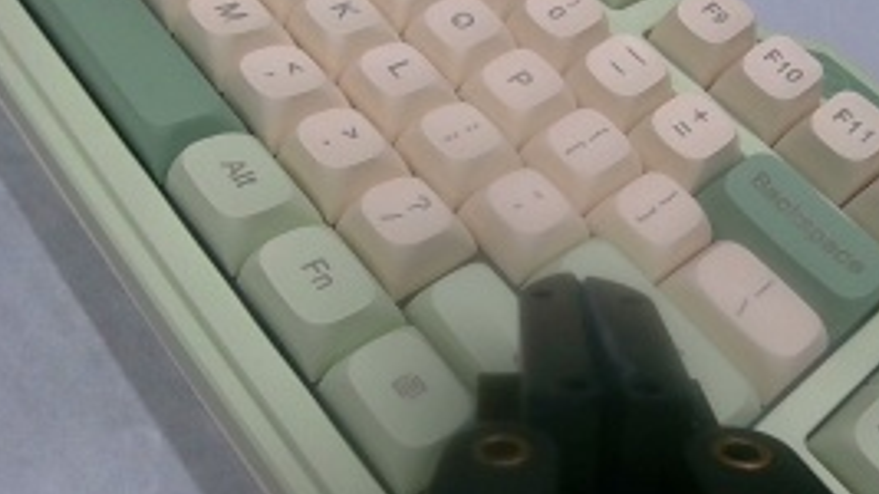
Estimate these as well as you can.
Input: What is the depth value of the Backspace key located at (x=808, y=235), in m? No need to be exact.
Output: 0.13 m.
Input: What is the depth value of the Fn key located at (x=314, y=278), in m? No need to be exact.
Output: 0.11 m.
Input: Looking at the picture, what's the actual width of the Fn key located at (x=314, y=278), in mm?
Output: 17 mm.
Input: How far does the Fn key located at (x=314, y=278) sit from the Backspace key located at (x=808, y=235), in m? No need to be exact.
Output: 0.09 m.
